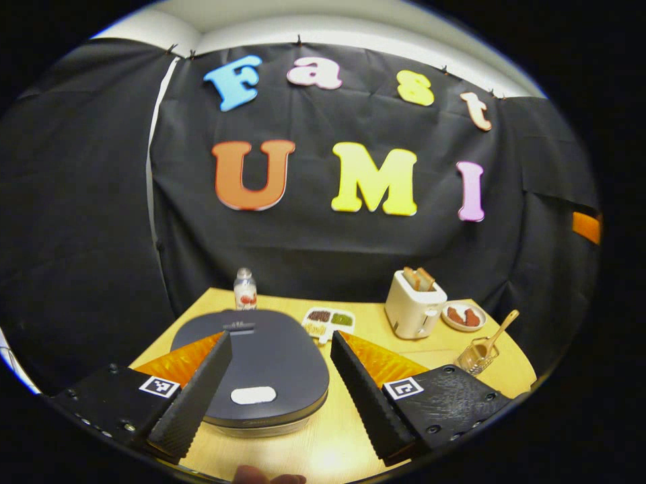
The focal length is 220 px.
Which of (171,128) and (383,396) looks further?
(171,128)

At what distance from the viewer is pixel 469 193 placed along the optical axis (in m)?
0.724

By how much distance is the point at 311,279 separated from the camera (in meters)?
0.809

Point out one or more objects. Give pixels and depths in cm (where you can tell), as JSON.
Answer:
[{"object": "dark rice cooker", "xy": [258, 372], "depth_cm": 19.6}, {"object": "little sectioned tray", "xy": [328, 323], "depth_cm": 59.3}, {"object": "small bottle", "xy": [245, 289], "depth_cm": 51.3}, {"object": "wooden spoon", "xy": [498, 331]}, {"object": "plate", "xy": [463, 316], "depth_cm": 61.0}, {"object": "white toaster", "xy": [414, 306], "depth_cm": 50.6}]

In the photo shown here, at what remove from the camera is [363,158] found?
0.745 m

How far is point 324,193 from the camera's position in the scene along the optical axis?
0.766 m

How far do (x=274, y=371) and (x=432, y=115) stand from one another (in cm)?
107.9

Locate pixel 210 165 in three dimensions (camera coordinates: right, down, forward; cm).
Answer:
(-42.2, -34.0, 69.6)

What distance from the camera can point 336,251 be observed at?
0.801m

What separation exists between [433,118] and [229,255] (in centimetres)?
108.6

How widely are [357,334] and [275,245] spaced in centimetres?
45.5

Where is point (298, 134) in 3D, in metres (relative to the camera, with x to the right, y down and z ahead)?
(-0.077, -0.458, 0.705)

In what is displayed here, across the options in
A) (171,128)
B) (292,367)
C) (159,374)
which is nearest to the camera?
(159,374)

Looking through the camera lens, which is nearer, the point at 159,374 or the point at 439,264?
the point at 159,374

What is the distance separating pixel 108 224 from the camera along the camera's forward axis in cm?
44.7

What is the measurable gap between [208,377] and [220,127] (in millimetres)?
898

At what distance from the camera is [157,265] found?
699 millimetres

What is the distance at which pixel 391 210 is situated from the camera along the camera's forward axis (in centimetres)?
79.3
